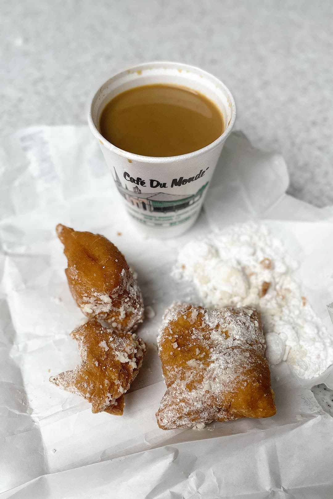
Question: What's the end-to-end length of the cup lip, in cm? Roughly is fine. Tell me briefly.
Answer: Best guess, 8 centimetres.

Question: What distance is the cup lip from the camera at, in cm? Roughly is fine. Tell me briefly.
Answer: Roughly 25 centimetres.

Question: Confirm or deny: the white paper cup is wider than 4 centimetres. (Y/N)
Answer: Y.

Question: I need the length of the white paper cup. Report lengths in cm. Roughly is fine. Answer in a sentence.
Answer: It's about 10 centimetres long.

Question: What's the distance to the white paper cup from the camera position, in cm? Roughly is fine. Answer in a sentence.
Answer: The depth is 26 centimetres.

